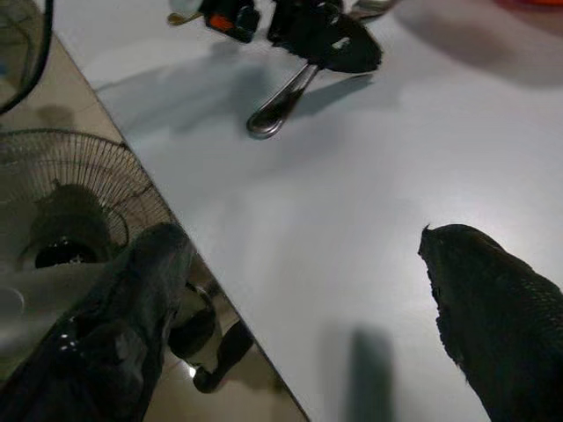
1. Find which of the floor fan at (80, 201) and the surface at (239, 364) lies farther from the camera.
the surface at (239, 364)
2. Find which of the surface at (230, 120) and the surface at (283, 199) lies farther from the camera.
the surface at (230, 120)
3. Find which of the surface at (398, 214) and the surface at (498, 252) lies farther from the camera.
the surface at (398, 214)
